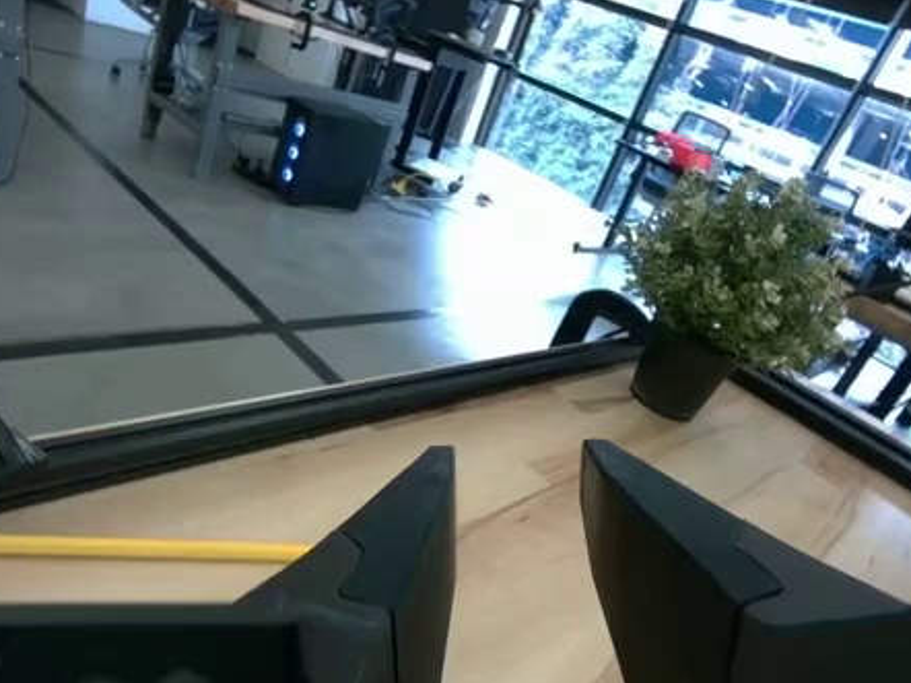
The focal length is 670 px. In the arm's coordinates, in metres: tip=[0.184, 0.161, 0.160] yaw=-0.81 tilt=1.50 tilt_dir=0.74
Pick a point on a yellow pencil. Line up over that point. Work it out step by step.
Yellow pencil: pixel (27, 545)
Going straight down, the gripper lands: below the image
Error right in the image ~ -0.127 m
Error up in the image ~ 0.114 m
Image right, in the arm's axes = (cos(yaw), sin(yaw)) = (cos(-0.81), sin(-0.81)) = (0.689, -0.724)
Image up, in the arm's axes = (-sin(yaw), cos(yaw)) = (0.724, 0.689)
Move = error right * image right + error up * image up = -0.127 * (0.689, -0.724) + 0.114 * (0.724, 0.689) = (-0.005, 0.170) m
New position = tip + move = (0.184, 0.161) + (-0.005, 0.170) = (0.179, 0.331) m
Length of the move = sqrt((-0.005)**2 + 0.170**2) = 0.170 m
Lined up already (within 0.02 m)? 0.170 >= 0.02, so no
